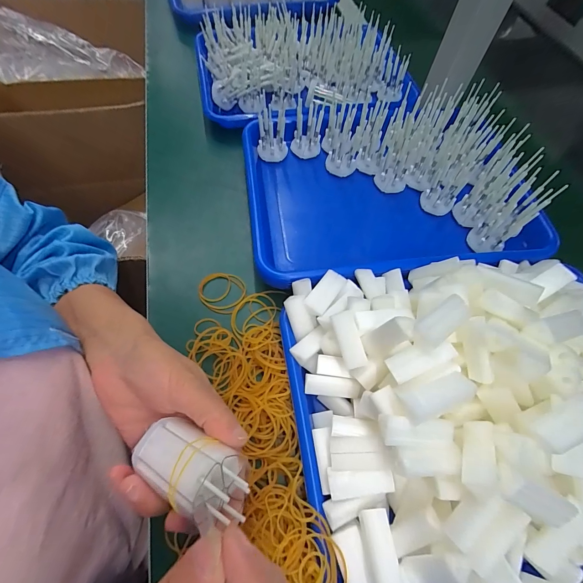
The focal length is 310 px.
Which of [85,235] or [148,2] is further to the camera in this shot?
[148,2]

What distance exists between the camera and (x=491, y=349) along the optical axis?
0.210 m

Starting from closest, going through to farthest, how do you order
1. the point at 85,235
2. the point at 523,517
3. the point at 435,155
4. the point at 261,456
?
1. the point at 523,517
2. the point at 261,456
3. the point at 85,235
4. the point at 435,155

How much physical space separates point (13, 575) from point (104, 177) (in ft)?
2.360

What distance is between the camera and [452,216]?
372 mm

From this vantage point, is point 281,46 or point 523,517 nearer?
point 523,517

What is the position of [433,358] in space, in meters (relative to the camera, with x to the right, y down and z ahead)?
(0.097, 0.045, 0.212)

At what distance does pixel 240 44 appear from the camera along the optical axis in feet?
1.603

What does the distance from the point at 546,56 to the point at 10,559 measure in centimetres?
115.0

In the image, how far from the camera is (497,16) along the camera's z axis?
378 mm

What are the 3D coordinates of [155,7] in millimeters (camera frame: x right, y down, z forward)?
(-300, -627, 686)

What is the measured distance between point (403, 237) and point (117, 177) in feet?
2.086

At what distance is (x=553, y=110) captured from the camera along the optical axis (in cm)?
61.6

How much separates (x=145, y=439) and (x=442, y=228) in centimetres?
37.1

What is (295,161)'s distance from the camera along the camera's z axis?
1.343 ft

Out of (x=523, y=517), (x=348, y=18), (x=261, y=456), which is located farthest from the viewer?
(x=348, y=18)

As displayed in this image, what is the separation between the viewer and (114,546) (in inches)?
9.28

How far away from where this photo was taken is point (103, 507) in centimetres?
23.3

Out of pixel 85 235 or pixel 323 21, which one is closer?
pixel 85 235

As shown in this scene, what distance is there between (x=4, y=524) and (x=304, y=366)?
20.6 cm

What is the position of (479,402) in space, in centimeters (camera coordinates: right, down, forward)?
(13.8, 8.2, 22.9)

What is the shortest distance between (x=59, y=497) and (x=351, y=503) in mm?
187

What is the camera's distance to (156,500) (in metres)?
0.176
